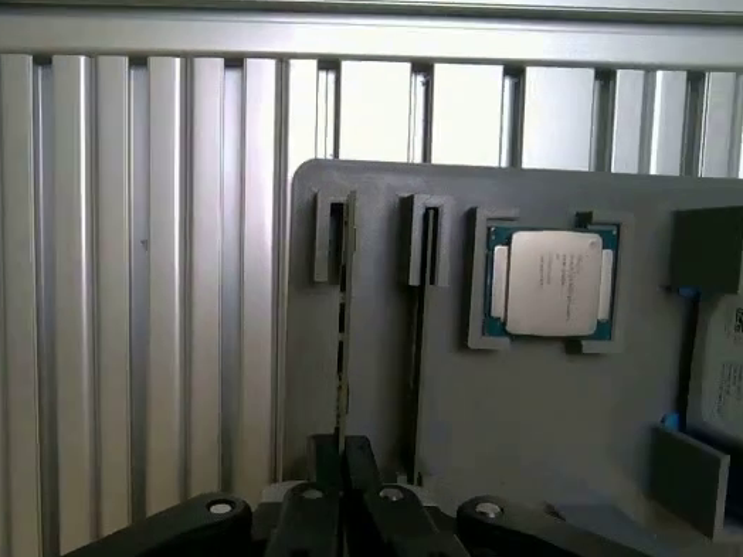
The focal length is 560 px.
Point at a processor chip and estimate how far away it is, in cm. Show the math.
Location: (556, 281)
Opposite edges: (552, 336), (558, 232)
Apparent size = √((558 − 552)² + (336 − 232)²) = 104 px
Real size ≈ 4.2 cm
Distance = focal length × real size ÷ apparent size = 560 × 4.2 ÷ 104 = 22.6 cm
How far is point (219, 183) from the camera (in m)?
0.238
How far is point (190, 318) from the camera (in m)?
0.242
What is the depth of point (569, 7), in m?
0.234
